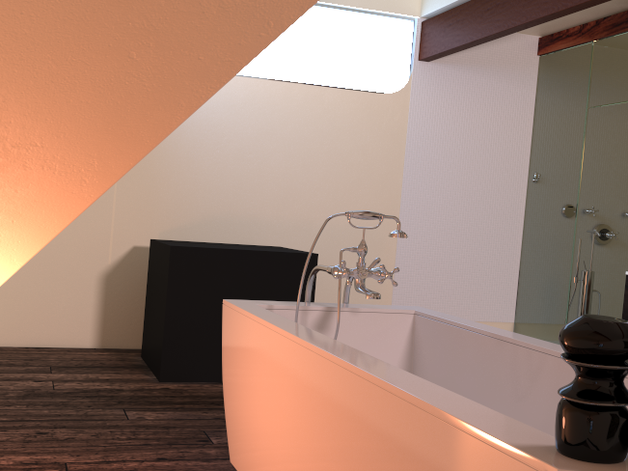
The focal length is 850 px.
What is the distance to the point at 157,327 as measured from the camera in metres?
4.95

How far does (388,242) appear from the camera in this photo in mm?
6367

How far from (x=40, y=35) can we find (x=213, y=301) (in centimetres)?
336

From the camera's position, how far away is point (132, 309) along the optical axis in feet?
19.0

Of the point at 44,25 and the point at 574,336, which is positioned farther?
the point at 44,25

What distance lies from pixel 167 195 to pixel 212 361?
4.75 ft

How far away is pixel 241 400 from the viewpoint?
2.83 m

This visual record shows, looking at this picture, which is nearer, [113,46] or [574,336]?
[574,336]

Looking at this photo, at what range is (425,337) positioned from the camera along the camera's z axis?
10.3ft

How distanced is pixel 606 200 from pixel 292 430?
13.5ft

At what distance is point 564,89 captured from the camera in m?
6.36

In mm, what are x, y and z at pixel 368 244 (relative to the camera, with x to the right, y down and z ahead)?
(406, 68, 6319)

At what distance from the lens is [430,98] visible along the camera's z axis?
6.43 metres

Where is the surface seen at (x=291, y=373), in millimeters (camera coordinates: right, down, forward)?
(-60, 374, 2321)

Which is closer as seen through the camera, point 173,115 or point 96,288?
point 173,115

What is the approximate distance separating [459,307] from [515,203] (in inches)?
36.7

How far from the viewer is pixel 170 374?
4.78 m

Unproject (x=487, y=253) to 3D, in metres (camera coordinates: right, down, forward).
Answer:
(1.35, 0.14, 6.64)

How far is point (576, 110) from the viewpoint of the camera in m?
6.20

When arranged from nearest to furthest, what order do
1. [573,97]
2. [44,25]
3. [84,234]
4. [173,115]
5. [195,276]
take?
[44,25]
[173,115]
[195,276]
[84,234]
[573,97]

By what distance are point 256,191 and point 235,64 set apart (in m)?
4.35

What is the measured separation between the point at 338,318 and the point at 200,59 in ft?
4.77

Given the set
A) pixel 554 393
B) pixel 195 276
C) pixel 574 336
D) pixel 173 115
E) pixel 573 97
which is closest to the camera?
pixel 574 336
